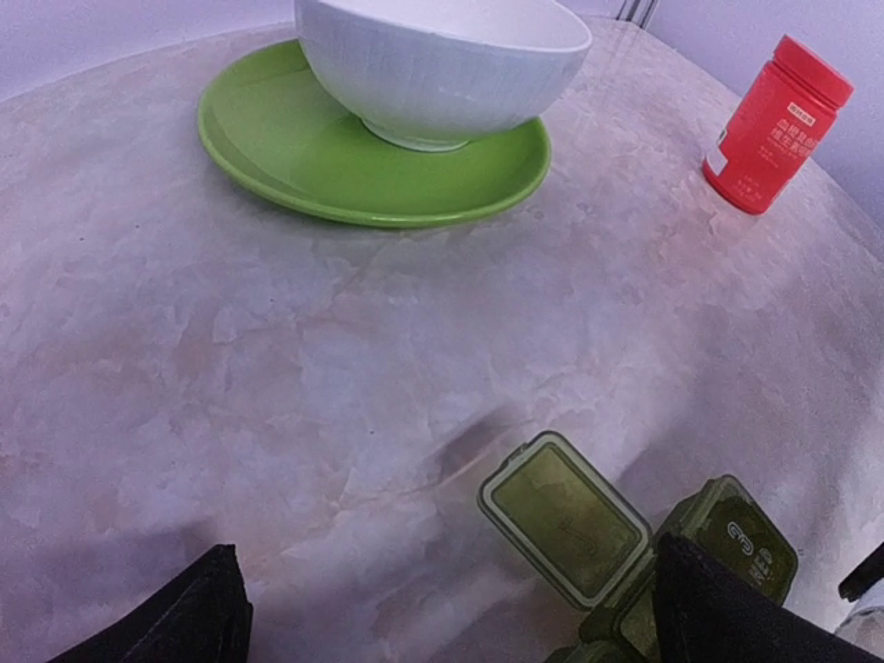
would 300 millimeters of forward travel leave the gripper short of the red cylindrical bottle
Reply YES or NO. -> NO
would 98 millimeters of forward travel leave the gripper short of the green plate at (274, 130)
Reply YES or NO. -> YES
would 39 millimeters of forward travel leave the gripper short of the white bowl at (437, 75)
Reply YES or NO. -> YES
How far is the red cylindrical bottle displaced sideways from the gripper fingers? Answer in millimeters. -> 189 millimeters right
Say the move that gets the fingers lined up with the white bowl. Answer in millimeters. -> 3 millimeters left, 98 millimeters up
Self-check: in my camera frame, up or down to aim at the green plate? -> up
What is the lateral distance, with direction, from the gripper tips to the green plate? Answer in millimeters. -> 70 millimeters left
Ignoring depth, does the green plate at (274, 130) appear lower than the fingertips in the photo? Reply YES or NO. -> NO
